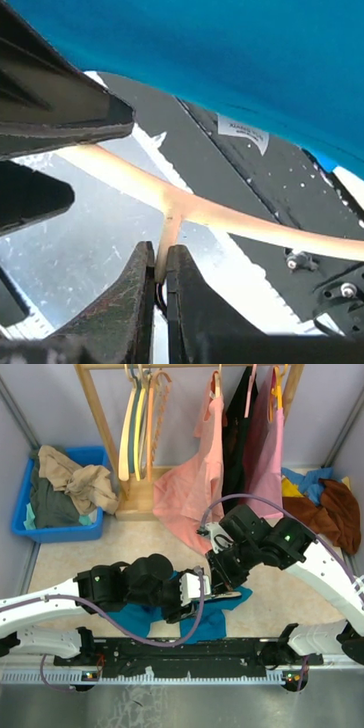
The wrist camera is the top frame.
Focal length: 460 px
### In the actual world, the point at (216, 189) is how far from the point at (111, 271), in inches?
roughly 7.6 in

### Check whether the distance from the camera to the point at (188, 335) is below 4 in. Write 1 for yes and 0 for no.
1

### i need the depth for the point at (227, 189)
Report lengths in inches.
roughly 16.9 in

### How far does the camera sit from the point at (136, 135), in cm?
roughly 45.6 cm

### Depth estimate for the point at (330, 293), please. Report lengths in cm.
roughly 41.8 cm

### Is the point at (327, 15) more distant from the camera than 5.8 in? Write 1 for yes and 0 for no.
1

